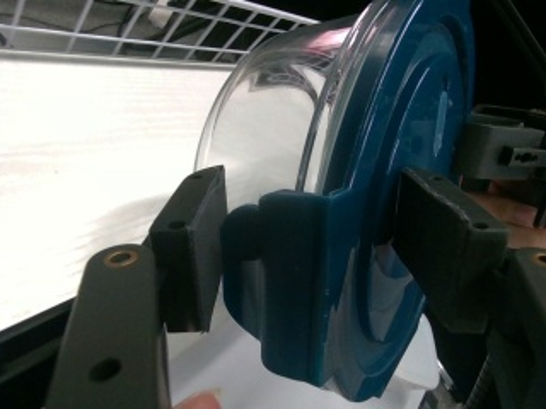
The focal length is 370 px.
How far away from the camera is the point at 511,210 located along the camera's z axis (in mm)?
217

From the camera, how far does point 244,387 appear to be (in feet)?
1.269

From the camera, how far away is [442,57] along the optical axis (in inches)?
5.04

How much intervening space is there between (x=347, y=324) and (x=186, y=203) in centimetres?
5.7

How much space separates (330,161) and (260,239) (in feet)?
0.085

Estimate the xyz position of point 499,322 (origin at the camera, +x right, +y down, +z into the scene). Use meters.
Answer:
(0.046, 0.024, 0.072)

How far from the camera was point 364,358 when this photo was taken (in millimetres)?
130

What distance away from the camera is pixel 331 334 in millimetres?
98

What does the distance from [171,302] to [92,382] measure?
33 mm

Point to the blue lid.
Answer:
[405,154]

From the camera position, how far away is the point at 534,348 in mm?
57

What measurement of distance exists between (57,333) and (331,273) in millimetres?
60

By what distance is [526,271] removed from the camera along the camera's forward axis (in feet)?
0.216

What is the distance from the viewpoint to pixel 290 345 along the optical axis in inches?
3.87

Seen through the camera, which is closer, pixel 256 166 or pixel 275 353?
pixel 275 353

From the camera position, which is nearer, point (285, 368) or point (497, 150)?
point (285, 368)

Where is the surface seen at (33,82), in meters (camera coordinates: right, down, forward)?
(-0.112, -0.057, 0.176)

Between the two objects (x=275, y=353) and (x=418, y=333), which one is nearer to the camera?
(x=275, y=353)
